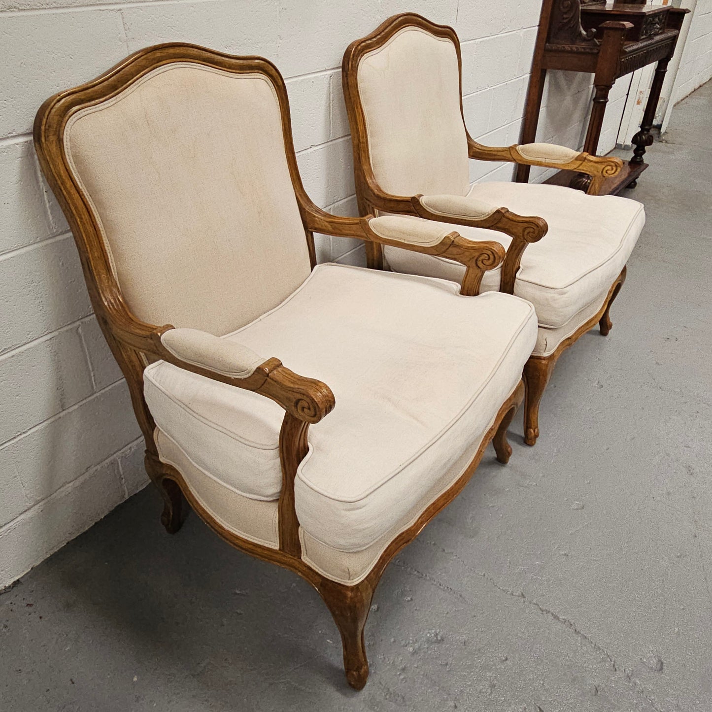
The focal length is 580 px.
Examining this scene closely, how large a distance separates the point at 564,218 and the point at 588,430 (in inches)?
24.4

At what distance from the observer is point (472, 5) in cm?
187

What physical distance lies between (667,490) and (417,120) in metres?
1.16

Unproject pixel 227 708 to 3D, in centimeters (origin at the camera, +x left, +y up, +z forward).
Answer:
(22, -61, 100)

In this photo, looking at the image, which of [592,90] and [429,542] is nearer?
[429,542]

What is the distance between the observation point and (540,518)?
1.36 metres

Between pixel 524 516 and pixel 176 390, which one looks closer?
pixel 176 390

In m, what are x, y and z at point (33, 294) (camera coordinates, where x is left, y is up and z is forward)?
(0.58, 0.11, 1.05)

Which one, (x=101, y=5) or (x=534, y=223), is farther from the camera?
(x=534, y=223)

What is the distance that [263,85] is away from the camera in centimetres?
121

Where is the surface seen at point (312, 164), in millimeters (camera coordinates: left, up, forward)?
(115, 501, 1521)

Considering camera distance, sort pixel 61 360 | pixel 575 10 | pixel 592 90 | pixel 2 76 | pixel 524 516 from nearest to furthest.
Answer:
pixel 2 76 → pixel 61 360 → pixel 524 516 → pixel 575 10 → pixel 592 90

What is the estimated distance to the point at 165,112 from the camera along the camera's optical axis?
1021 mm

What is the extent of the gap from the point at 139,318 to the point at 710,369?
1753mm

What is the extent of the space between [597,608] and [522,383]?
49 cm

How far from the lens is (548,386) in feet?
5.91

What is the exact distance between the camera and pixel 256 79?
46.9 inches

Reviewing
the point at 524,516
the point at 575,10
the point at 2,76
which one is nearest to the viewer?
the point at 2,76

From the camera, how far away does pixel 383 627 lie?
3.71ft

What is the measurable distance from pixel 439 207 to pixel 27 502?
1.13 metres

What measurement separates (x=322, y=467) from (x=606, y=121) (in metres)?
3.50

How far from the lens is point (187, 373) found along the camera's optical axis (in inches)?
39.5

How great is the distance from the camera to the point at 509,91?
7.44 feet
